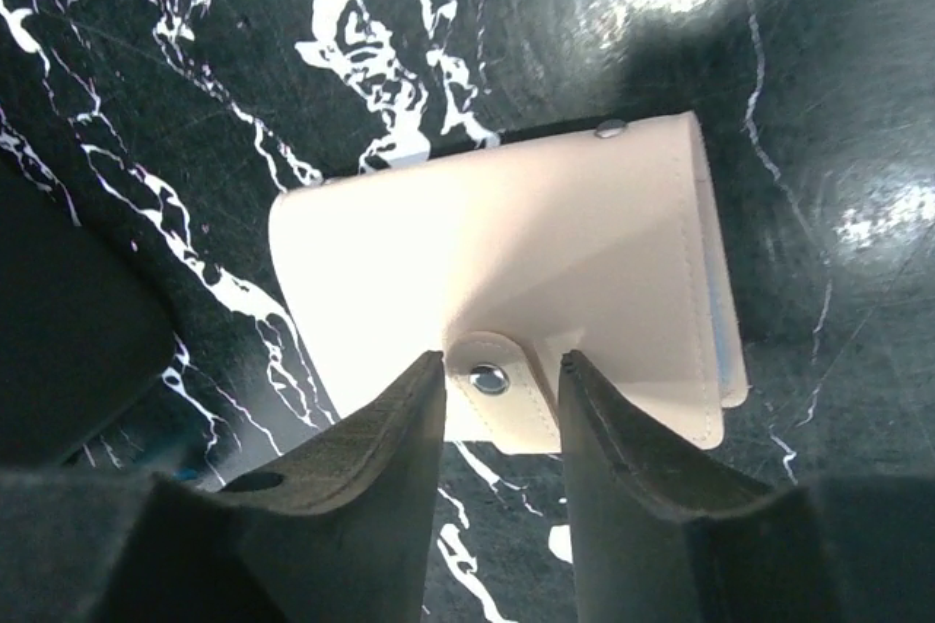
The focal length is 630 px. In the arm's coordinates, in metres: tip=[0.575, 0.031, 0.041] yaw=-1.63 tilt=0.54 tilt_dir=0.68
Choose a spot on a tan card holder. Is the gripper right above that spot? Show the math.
Tan card holder: at (512, 254)
Going straight down, the gripper lands at: (500, 357)
Gap right in the image ≈ 0.002 m
Gap up in the image ≈ 0.025 m
Image right, in the arm's axes = (cos(yaw), sin(yaw)) = (cos(-1.63), sin(-1.63)) = (-0.059, -0.998)
Image up, in the arm's axes = (-sin(yaw), cos(yaw)) = (0.998, -0.059)
Move = gap right * image right + gap up * image up = 0.002 * (-0.059, -0.998) + 0.025 * (0.998, -0.059) = (0.025, -0.003) m
Goal = tip + move = (0.575, 0.031) + (0.025, -0.003) = (0.600, 0.028) m
Length of the move = sqrt(0.025^2 + (-0.003)^2) = 0.025 m
Lined up (within 0.02 m)? 0.025 >= 0.02, so no
